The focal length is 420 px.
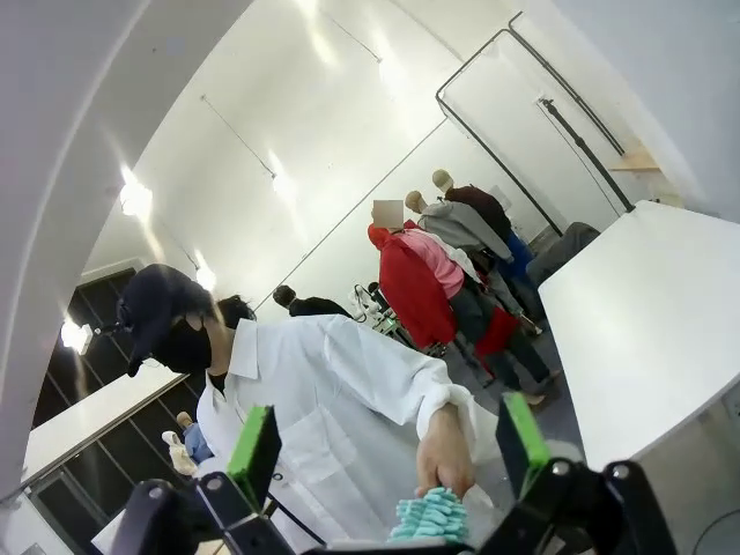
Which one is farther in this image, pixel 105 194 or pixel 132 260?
pixel 132 260

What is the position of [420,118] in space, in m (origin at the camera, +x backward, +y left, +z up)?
(-4.684, -0.596, 2.031)

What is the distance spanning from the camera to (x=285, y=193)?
5190 millimetres

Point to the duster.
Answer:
[430, 513]

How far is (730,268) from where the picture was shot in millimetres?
633

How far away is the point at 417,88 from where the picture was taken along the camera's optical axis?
457.2 centimetres

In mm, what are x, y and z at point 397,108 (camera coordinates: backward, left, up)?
(-4686, -320, 2165)

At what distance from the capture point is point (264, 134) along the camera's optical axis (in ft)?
16.43

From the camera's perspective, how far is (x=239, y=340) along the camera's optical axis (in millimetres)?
833

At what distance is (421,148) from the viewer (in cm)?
478.4

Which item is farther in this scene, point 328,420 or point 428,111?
point 428,111

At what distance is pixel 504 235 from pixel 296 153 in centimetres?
299.1

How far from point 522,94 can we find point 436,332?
226.9 centimetres

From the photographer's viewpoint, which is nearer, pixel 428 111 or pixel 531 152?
pixel 531 152

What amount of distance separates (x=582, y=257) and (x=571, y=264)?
0.165ft

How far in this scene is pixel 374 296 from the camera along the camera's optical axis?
5042mm

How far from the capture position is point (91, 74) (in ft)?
3.54

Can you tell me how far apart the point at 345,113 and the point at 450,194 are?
90.98 inches
